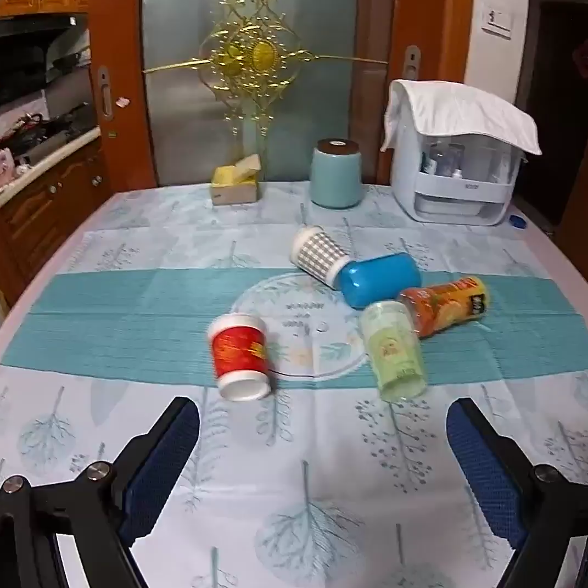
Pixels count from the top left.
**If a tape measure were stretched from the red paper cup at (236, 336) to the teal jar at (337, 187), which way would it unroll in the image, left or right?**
right

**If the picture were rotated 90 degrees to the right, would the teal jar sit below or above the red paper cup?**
below

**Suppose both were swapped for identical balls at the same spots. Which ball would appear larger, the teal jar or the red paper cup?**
the red paper cup

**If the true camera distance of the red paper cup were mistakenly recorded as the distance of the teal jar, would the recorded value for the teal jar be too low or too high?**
too low

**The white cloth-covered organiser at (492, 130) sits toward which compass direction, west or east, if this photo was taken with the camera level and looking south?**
west

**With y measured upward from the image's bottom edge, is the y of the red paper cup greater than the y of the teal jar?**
no

